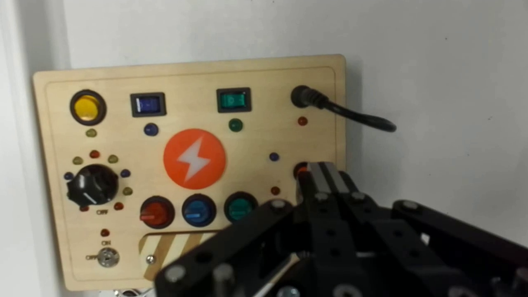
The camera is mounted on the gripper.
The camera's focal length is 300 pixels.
If the lightning bolt seen at (196, 162) and the yellow button seen at (87, 103) were packed in a box in reverse order from how the photo shows them, which side would the lightning bolt seen at (196, 162) be on, left or right? Return JSON.
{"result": "left"}
If the picture were reflected across its vertical centre line, is the lightning bolt seen at (196, 162) then to the left or right of the yellow button seen at (87, 103)? Return JSON.
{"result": "left"}
